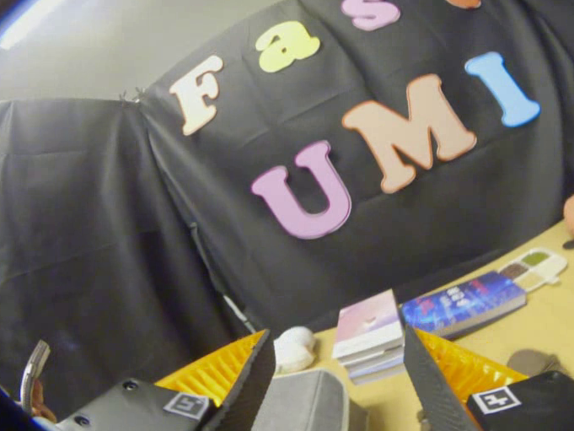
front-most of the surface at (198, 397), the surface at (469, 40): surface at (198, 397)
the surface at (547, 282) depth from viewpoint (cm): 38.3
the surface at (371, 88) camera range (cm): 78.7
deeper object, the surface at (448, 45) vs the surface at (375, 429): surface at (448, 45)
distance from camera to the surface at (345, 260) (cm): 91.9
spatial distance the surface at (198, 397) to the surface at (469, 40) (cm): 115.1
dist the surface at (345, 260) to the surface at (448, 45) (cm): 96.1
